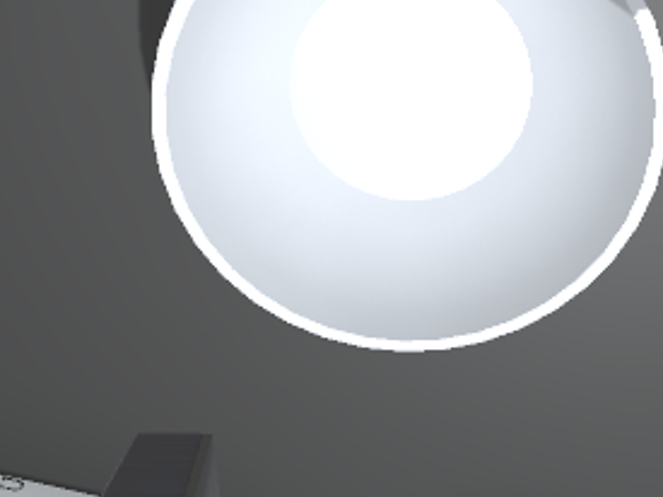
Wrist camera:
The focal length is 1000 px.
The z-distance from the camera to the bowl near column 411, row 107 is 24.3 cm.
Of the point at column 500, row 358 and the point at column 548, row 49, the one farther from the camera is the point at column 500, row 358.
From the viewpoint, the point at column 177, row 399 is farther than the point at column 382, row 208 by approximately 4.1 cm.
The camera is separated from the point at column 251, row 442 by 30.2 cm.
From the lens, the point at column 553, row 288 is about 23.3 cm away.
